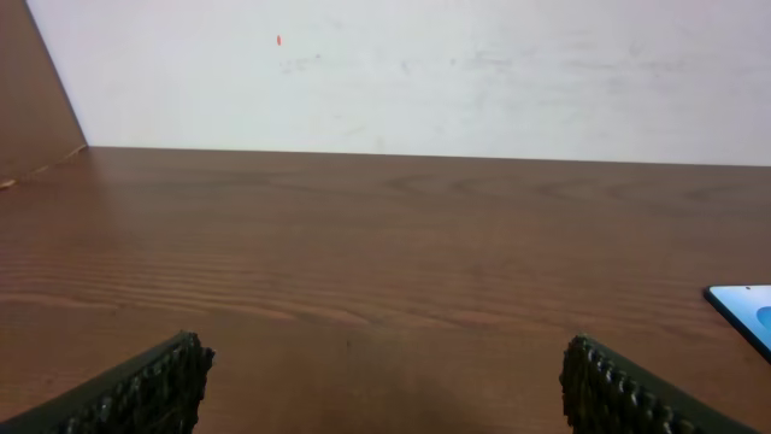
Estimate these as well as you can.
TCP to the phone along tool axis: 0.194 m
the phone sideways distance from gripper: right 0.299 m
